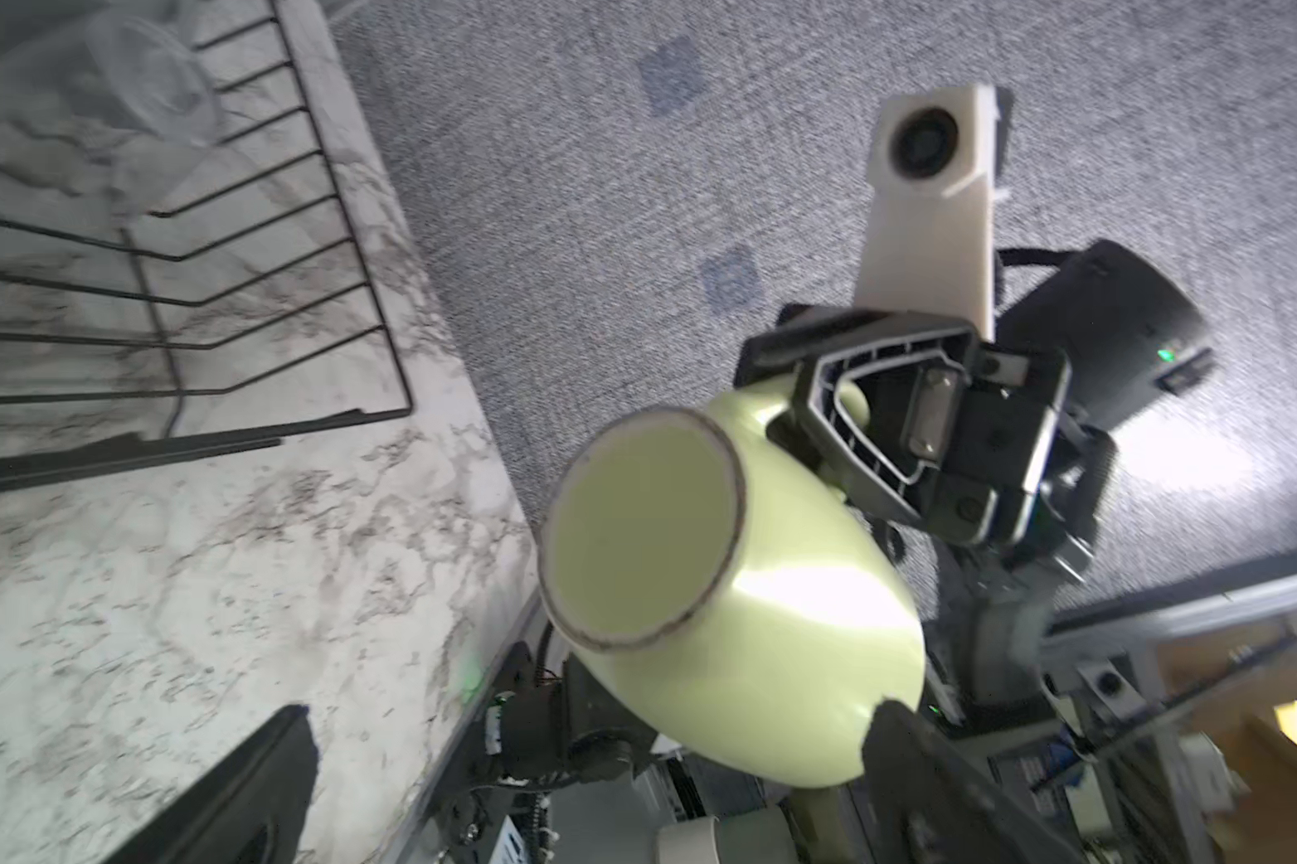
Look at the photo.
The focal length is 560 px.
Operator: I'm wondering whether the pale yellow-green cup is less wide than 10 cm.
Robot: Yes
